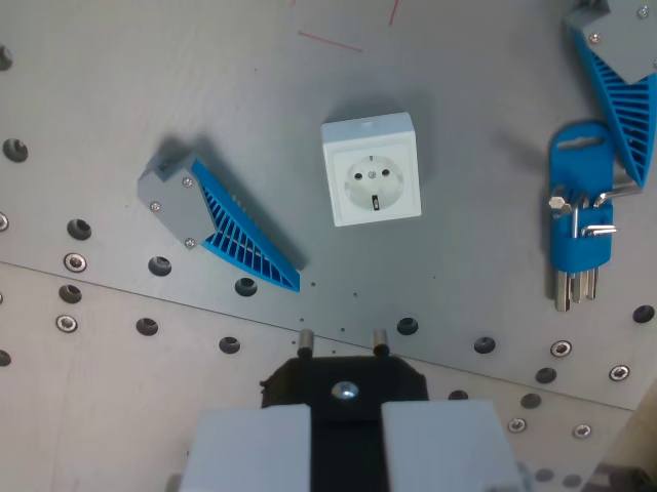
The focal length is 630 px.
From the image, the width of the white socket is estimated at 6cm.
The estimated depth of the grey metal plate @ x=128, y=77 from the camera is 43cm.
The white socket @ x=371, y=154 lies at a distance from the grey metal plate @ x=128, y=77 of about 18cm.
